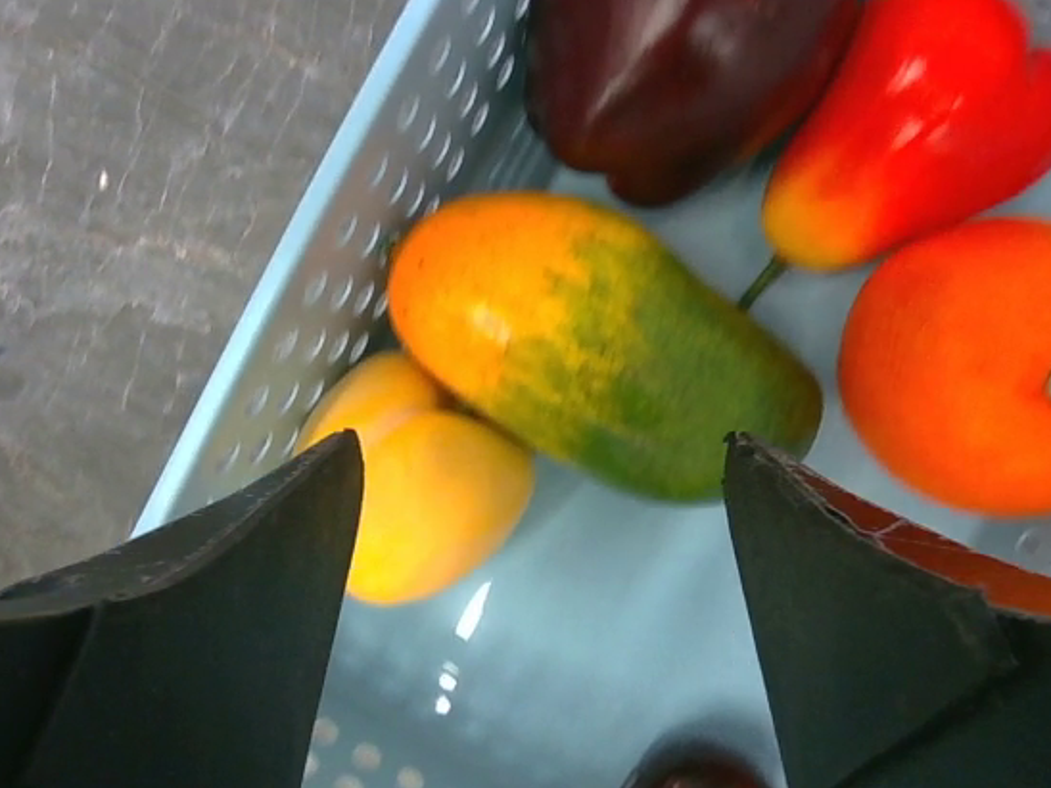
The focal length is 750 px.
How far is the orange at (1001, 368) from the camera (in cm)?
18.6
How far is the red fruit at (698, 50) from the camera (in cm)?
18.2
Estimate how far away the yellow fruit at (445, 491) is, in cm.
19.2
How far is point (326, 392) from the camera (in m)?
0.198
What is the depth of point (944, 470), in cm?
18.0
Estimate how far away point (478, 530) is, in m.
0.186
